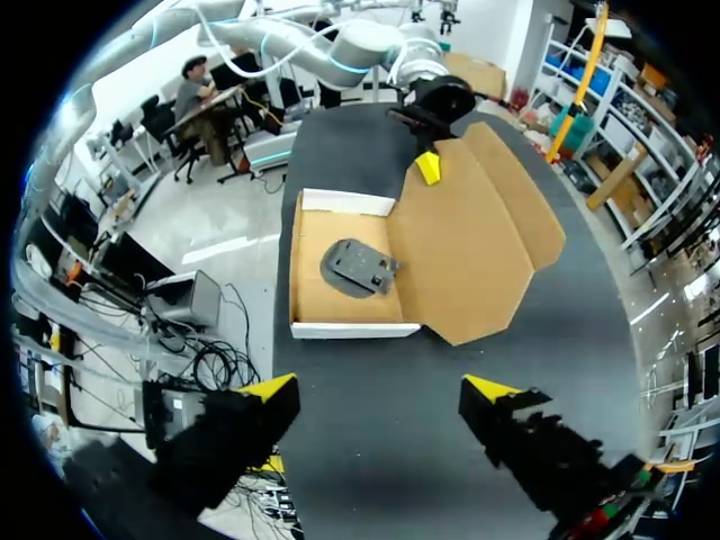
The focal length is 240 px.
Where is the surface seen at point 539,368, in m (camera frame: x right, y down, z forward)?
(0.244, 0.120, 0.276)

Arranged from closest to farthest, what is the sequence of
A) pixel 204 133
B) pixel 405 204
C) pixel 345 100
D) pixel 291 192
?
pixel 405 204 < pixel 291 192 < pixel 204 133 < pixel 345 100

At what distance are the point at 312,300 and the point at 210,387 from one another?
97.2 centimetres

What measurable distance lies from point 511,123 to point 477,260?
2966mm

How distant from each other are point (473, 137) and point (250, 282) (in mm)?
1134

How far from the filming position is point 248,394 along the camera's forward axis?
0.075 m

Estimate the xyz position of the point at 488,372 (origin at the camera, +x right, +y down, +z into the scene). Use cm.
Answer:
(15.2, 11.5, 27.8)

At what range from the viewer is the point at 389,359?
28.8 centimetres

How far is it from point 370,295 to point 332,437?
193 millimetres

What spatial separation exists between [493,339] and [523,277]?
14.9 centimetres

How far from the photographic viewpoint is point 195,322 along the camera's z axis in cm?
84.7

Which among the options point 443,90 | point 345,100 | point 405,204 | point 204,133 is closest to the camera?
point 443,90

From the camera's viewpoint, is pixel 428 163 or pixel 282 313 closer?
pixel 428 163

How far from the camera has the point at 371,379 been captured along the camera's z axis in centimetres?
27.8

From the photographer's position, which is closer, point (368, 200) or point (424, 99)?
point (424, 99)

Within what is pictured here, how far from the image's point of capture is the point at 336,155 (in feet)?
1.494

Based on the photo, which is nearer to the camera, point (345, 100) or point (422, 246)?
point (422, 246)

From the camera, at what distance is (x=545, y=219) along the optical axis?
153mm

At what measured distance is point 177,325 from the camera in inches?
31.90

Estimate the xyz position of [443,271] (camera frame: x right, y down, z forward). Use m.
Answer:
(0.077, -0.018, 0.261)

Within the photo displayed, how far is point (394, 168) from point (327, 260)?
261 millimetres

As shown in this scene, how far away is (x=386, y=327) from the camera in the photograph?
0.854 feet

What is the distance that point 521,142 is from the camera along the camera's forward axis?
20.89 inches
